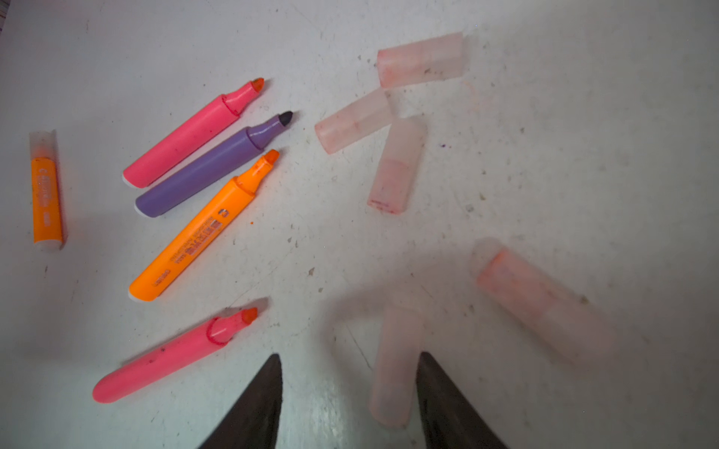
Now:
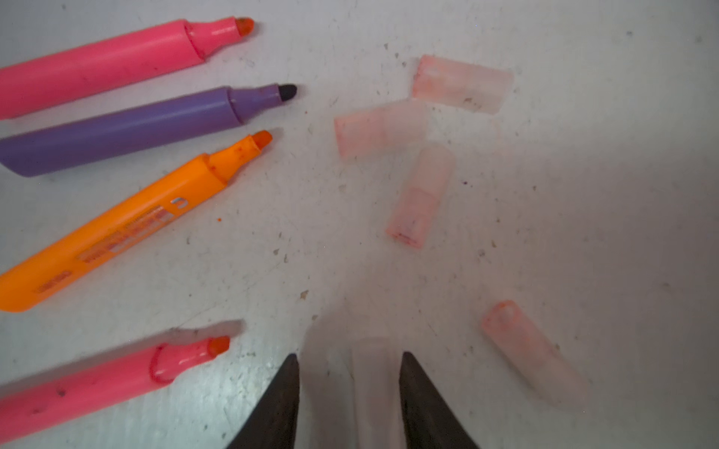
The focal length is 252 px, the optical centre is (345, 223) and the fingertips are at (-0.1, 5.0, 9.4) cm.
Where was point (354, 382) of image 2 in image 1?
[357, 346]
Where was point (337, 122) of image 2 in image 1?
[317, 127]
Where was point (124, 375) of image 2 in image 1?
[193, 339]
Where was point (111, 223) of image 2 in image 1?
[187, 235]
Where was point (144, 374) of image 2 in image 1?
[204, 337]
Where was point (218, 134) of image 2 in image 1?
[248, 162]
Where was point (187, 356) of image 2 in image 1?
[230, 323]
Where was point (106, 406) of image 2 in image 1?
[187, 362]
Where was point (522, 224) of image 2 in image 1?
[513, 170]
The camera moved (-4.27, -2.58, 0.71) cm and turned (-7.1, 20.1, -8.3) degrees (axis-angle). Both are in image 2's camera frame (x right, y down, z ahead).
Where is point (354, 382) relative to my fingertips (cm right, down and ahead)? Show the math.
Match in image 1: (357, 346)
Lens distortion: small
With the camera's turn undone = (357, 346) rotated by (7.1, -20.1, 8.3) degrees = (252, 309)
Shift in x = 252 - 354 = -102 px
Pixels from centre = 252 - 345 = -93 px
Depth = (focal length * move right - pixels from centre * move ahead) / shift = (252 * (-4.27) - (-93) * 0.71) / (-102) = (-1076.04 - (-66.03)) / (-102) = -1010.01 / (-102) = 9.9 cm
Right of the camera ≈ 0.4 cm
Down from the camera ≈ 5.8 cm
Offset = (right, down, depth) - fingertips = (0.4, 5.8, 9.9) - (-0.1, 5.0, 9.4) = (0.5, 0.8, 0.5) cm
Between the fingers? yes
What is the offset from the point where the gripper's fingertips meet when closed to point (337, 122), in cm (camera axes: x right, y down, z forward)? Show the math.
Match in image 1: (317, 127)
Lens distortion: small
With the camera's turn undone = (317, 127) rotated by (7.1, -20.1, 8.3) degrees = (235, 66)
Shift in x = 235 - 337 = -102 px
Pixels from centre = 235 - 345 = -110 px
Depth = (focal length * move right - pixels from centre * move ahead) / shift = (252 * (-4.27) - (-110) * 0.71) / (-102) = (-1076.04 - (-78.1)) / (-102) = -997.94 / (-102) = 9.8 cm
Right of the camera ≈ -0.3 cm
Down from the camera ≈ -3.7 cm
Offset = (right, down, depth) - fingertips = (-0.3, -3.7, 9.8) - (-0.1, 5.0, 9.4) = (-0.2, -8.7, 0.4) cm
Between the fingers? no
